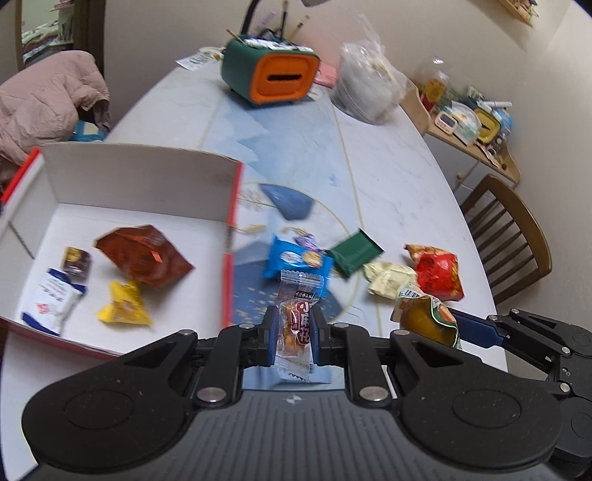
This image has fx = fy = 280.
<question>Quick one: the green packet @ (353, 251) or the orange-green holder @ (273, 78), which is farther out from the camera?</question>
<answer>The orange-green holder.</answer>
<question>How much distance separates the camera from the chair @ (513, 229), in cm?</question>
<answer>Approximately 81.7 cm.</answer>
<question>Which is nearest the camera out of the pale yellow bag @ (389, 278) and the brown packet @ (142, 254)?</question>
<answer>The brown packet.</answer>
<question>how far is the red bag @ (438, 271) from pixel (350, 152) in real life
Use cm.</question>
<answer>Approximately 32.8 cm.</answer>
<question>Range to the blue packet @ (296, 259), in cm?</question>
<answer>Approximately 32.8 cm.</answer>
<question>What's the difference between how far the plastic bag @ (365, 93) is and how far the red bag @ (438, 271) is from the camera, in cm?</question>
<answer>Approximately 26.2 cm.</answer>
<question>If you measured straight from the chair @ (513, 229) to the brown packet @ (142, 254) with a ruler, what would you get, in cm?</question>
<answer>Approximately 115.5 cm.</answer>
<question>I want to know how far the plastic bag @ (365, 93) is from the orange-green holder @ (273, 78). Use cm.</question>
<answer>Approximately 25.8 cm.</answer>
